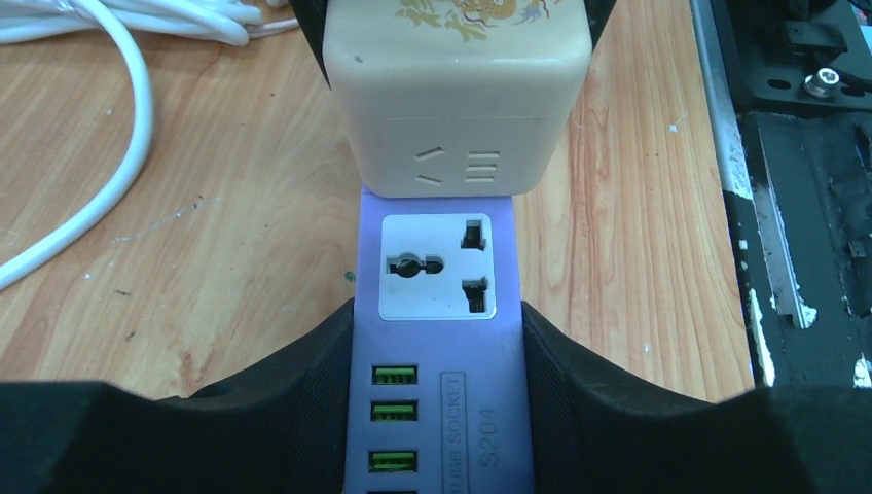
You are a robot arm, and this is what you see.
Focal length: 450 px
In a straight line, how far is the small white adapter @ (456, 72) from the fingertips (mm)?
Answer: That's about 83 millimetres.
